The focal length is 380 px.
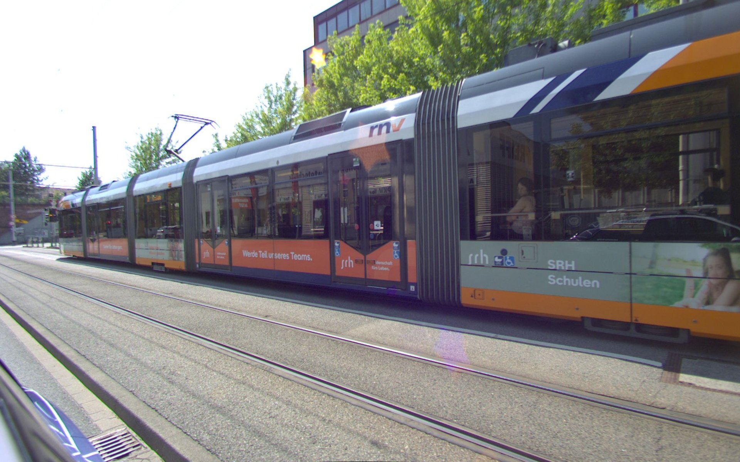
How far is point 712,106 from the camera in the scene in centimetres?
493

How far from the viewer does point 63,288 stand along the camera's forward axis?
32.3 ft

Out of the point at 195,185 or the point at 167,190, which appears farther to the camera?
the point at 167,190

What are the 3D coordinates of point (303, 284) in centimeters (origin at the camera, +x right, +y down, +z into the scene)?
(-114, 100, 724)

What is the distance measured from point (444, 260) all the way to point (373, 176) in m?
2.31

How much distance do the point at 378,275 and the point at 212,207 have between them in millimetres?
5640

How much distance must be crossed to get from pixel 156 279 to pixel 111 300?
318cm

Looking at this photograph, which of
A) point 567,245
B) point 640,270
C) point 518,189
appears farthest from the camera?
point 518,189

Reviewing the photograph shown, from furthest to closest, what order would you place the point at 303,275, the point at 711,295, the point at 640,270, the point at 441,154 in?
the point at 303,275 → the point at 441,154 → the point at 640,270 → the point at 711,295

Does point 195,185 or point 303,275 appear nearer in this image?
point 303,275

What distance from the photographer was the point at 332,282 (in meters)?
6.76

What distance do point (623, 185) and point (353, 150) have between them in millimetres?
4149

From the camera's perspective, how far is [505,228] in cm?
480

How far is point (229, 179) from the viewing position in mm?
8931

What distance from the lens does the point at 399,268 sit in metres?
5.78

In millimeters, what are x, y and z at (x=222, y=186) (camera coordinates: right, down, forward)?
(-3424, -1020, 9256)

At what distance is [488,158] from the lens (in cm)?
487

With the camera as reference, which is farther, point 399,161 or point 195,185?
point 195,185

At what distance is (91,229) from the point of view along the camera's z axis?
16597 millimetres

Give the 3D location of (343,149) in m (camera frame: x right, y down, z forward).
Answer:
(-0.36, -1.32, 6.49)

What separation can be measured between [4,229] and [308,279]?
6795 centimetres

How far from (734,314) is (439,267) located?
9.71 ft

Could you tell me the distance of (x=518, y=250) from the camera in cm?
460
